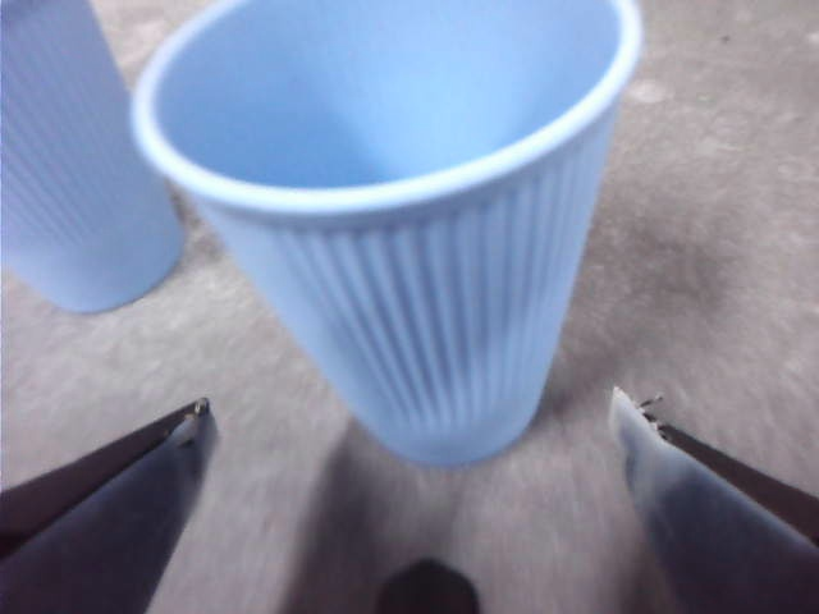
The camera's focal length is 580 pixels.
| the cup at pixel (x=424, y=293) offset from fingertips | Right: 0.0 inches, up: 1.6 inches, back: 1.1 inches. |
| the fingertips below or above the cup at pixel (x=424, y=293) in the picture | Below. |
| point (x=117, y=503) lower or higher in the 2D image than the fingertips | Lower. |
